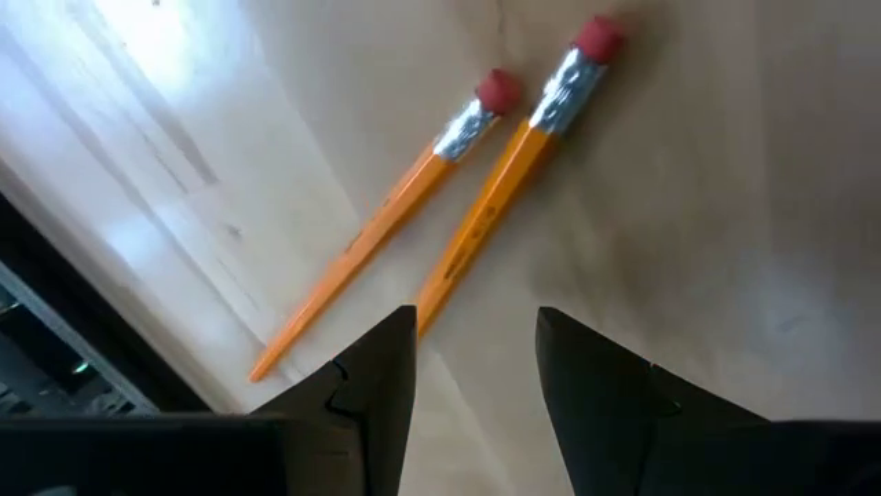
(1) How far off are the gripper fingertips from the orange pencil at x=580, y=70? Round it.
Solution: Close to 0.06 m.
